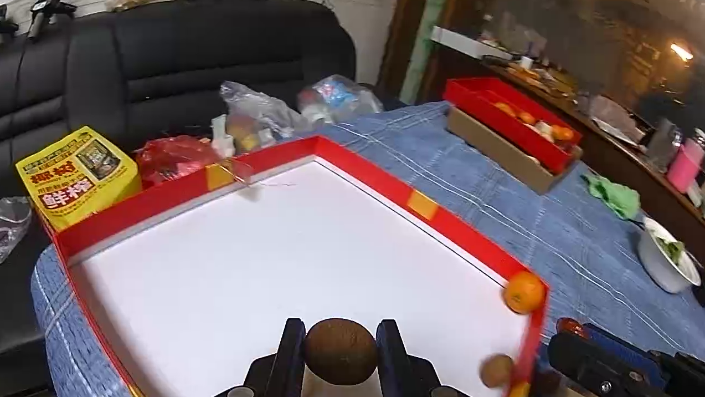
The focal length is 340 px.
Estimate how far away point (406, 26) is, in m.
1.22
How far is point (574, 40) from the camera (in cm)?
78.7
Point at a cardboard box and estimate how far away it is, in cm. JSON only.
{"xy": [480, 136], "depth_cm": 47.4}
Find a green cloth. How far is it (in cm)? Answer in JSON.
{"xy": [622, 199], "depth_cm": 48.3}
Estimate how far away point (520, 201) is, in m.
0.40
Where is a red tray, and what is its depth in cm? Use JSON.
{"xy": [477, 96], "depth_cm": 47.5}
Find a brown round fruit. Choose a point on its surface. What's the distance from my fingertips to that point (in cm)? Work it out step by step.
Where the fingertips would meet: at (333, 333), depth: about 13.1 cm
Brown round fruit: at (339, 349), depth: about 10.8 cm
Ahead = object depth - fingertip depth = 10.8 - 13.1 = -2.3 cm
Right of the fingertips: about 0.2 cm
Down from the fingertips: about 0.0 cm
Straight-line distance = sqrt(ahead^2 + right^2 + down^2) = sqrt((-2.3)^2 + 0.2^2 + 0.0^2) = 2.3 cm
